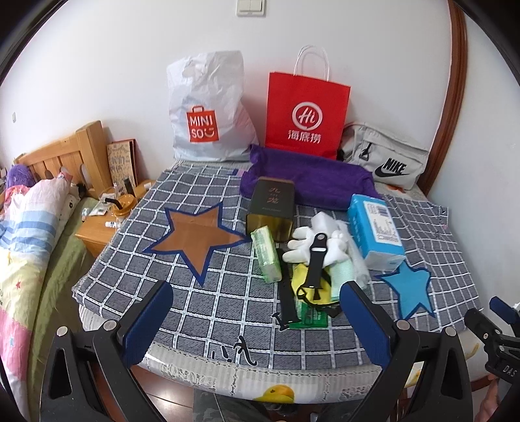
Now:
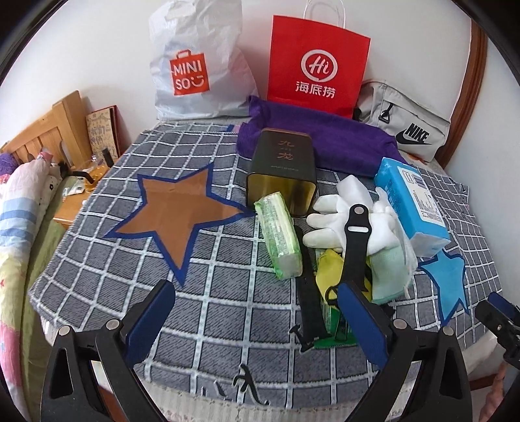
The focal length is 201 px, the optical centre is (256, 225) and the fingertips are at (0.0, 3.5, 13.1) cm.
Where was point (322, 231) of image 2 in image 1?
[295, 251]
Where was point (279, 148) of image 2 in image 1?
[269, 194]
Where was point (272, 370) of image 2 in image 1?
[259, 341]
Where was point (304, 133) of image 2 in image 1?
[288, 180]
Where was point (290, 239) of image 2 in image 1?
[271, 256]
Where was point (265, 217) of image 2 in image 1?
[256, 242]
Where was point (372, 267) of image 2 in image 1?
[331, 275]
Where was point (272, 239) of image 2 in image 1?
[260, 256]
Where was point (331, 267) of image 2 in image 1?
[300, 275]
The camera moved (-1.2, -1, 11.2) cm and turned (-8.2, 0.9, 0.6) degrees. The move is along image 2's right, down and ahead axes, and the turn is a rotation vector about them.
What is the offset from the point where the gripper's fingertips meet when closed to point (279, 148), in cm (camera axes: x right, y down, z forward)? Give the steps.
Same point in image 1: (269, 194)
Lens distortion: too large to triangulate
Estimated depth ≈ 24.2 cm
Right of the camera ≈ 2.9 cm
Down from the camera ≈ -9.9 cm
Offset = (right, down, depth) - fingertips = (2.9, -9.9, 24.2) - (0.0, 3.5, 13.1) = (2.9, -13.4, 11.1) cm
Between the fingers? no
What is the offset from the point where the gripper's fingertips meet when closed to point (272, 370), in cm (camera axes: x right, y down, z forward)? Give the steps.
Same point in image 1: (259, 341)
Lens distortion: too large to triangulate
Estimated depth ≈ 14.4 cm
Right of the camera ≈ 1.4 cm
Down from the camera ≈ 13.0 cm
Offset = (right, down, depth) - fingertips = (1.4, 13.0, 14.4) - (0.0, 3.5, 13.1) = (1.4, 9.5, 1.3) cm
Between the fingers? no
